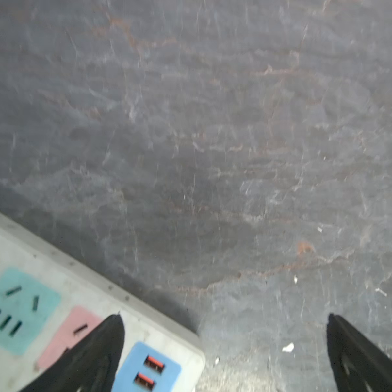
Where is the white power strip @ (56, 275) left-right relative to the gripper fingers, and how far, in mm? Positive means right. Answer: -101
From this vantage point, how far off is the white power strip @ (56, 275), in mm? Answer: 132
